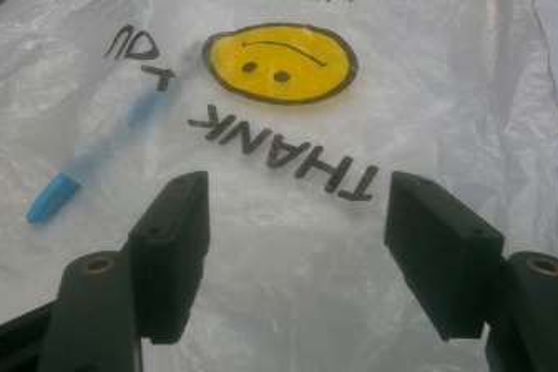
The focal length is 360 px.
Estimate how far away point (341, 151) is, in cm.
21.6
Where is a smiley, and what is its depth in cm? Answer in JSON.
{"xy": [283, 63], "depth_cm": 27.4}
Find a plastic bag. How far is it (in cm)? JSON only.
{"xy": [95, 93], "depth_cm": 26.7}
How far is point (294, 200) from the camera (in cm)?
19.7
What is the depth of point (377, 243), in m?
0.180
